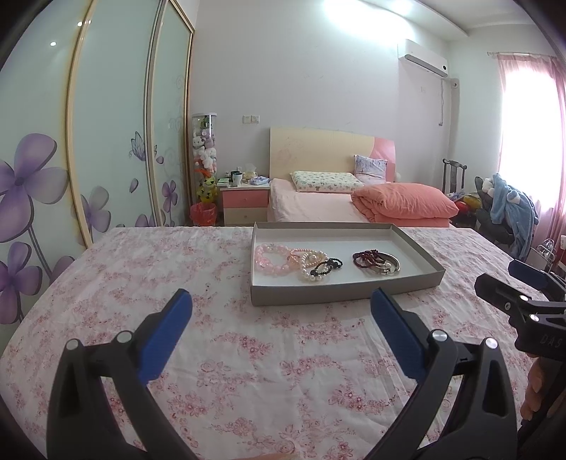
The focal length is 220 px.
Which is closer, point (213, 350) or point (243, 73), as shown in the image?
point (213, 350)

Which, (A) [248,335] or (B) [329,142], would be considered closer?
(A) [248,335]

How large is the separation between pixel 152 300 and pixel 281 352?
0.653 feet

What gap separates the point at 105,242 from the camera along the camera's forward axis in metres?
0.403

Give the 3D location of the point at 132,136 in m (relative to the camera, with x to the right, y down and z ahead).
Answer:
(-0.953, -0.604, 1.046)

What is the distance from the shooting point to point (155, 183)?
4.499 feet

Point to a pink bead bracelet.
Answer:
(271, 260)

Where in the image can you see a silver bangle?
(389, 267)

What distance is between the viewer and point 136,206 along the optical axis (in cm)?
118.3

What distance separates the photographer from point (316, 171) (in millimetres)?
2294

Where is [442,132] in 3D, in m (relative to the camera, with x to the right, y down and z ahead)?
(2.338, -1.432, 2.292)

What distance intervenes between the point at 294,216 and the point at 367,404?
1.314m

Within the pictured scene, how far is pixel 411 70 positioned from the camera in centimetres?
189.3

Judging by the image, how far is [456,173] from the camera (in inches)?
80.24

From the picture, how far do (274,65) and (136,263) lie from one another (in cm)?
236.5

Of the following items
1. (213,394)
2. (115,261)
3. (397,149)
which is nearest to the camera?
(213,394)

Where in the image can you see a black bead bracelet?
(327, 266)

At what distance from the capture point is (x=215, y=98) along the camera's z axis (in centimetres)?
192.5

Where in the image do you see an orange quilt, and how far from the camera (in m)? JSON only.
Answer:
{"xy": [403, 203], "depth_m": 1.217}

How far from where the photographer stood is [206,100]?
1914 mm

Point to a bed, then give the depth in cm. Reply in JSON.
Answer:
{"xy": [318, 205], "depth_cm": 162.0}

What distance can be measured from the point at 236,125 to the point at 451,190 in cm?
270.6

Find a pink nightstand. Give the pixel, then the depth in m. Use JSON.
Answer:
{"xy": [244, 205], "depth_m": 2.076}
